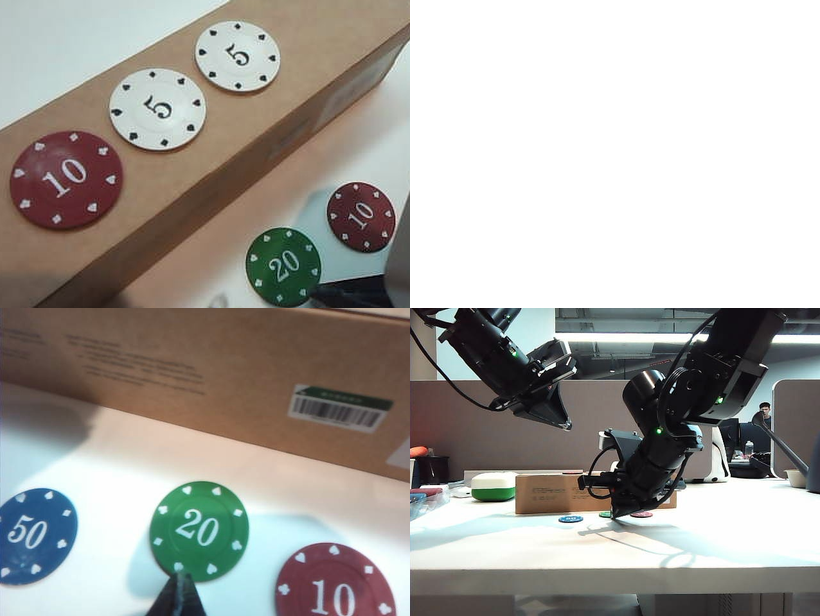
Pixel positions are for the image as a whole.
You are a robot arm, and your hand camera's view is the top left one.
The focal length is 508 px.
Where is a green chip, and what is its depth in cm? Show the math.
Position in the image: (284, 267)
Opposite edges: (255, 238), (310, 293)
Apparent span = √((310 - 255)² + (293 - 238)²) = 78 px
Actual span ≈ 3.8 cm
Distance from the camera = focal length · actual span / apparent span = 508 · 3.8 / 78 = 24.7 cm
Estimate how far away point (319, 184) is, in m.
0.284
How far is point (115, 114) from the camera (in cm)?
20.4
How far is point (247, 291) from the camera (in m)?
0.250
